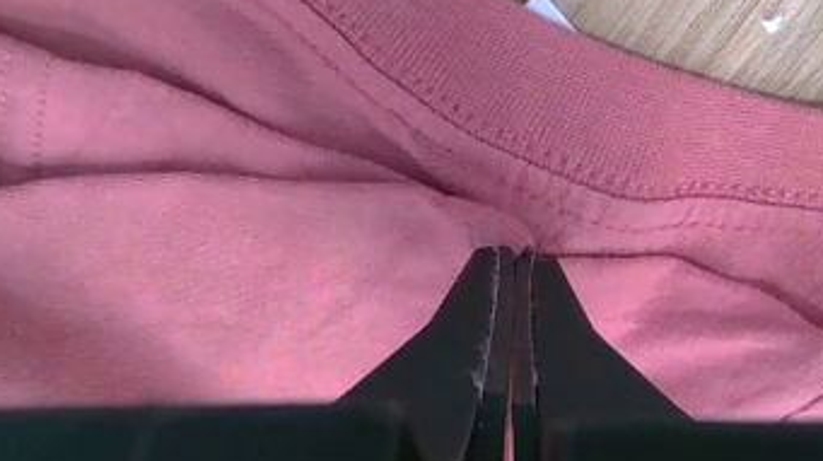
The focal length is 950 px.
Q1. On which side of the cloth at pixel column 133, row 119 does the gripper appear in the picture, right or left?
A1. Right

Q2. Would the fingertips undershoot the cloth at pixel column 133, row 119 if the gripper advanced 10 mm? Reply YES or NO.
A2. YES

